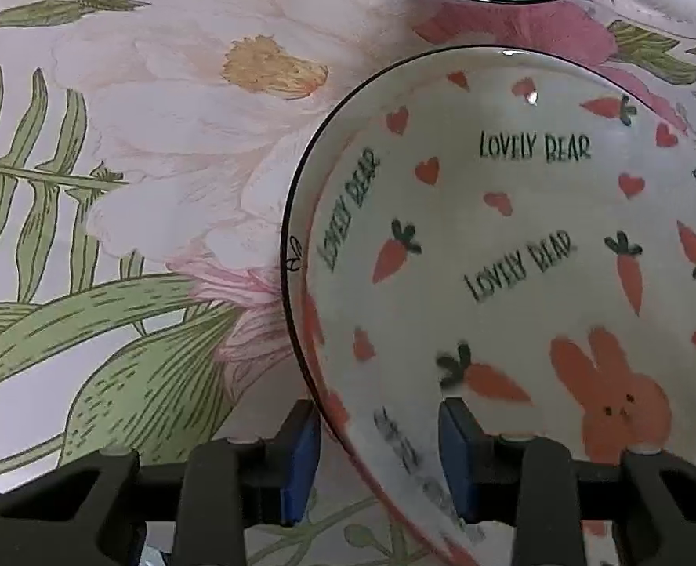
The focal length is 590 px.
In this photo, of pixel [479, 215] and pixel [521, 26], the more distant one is pixel [521, 26].
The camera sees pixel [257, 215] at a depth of 219 millimeters.
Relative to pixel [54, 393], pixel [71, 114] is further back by 37 millimeters.
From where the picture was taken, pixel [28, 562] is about 59 millimeters away.
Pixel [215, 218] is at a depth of 215 millimeters.
